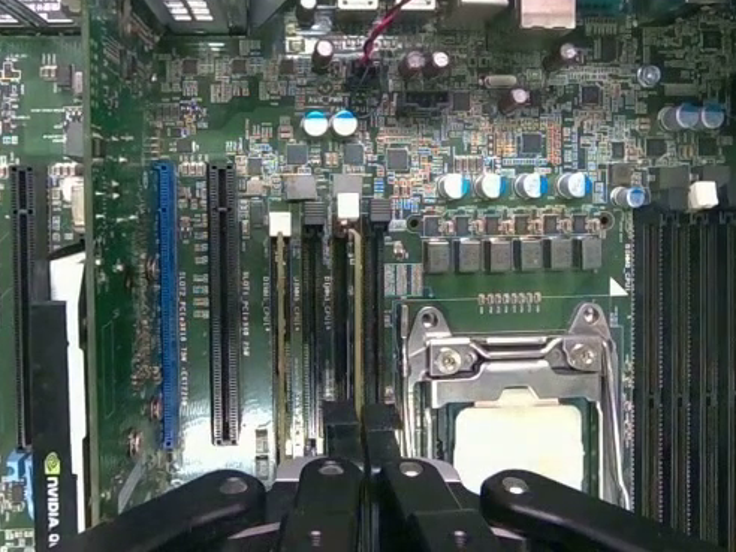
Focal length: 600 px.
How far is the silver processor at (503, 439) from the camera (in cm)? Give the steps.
True size ≈ 4.3 cm
Endpoints: (455, 440), (582, 438)
Size in the image = √((582 - 455)² + (440 - 438)²) = 127 px
Distance = focal length × true size / size in the image = 600 × 4.3 / 127 = 20.3 cm
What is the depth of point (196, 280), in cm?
19.5
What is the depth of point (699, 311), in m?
0.203
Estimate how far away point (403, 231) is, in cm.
19.8
